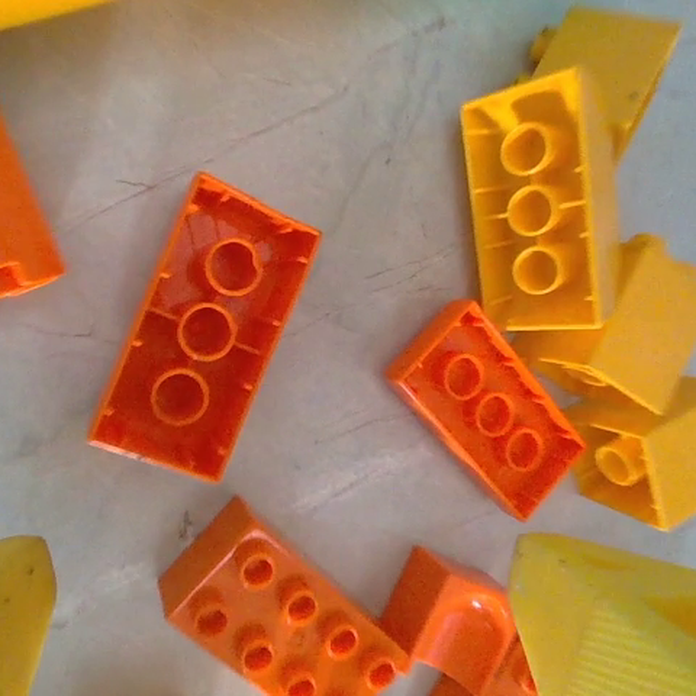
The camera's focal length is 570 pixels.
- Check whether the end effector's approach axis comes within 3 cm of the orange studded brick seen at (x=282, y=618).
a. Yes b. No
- b
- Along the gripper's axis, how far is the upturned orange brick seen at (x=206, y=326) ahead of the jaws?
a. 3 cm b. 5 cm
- b
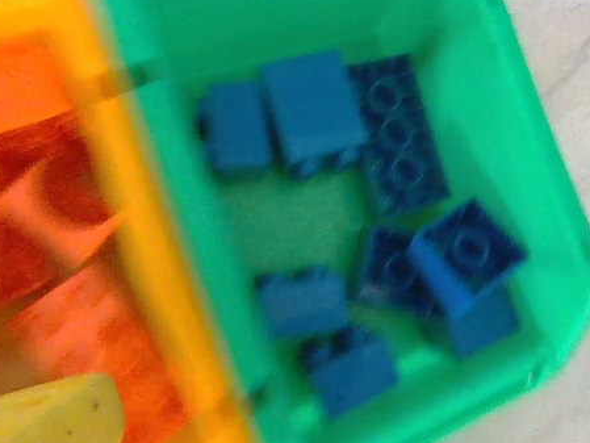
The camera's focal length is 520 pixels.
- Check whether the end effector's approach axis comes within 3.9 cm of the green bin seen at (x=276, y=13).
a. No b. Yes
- a
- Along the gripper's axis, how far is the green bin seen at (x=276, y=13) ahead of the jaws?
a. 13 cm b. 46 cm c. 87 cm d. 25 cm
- a
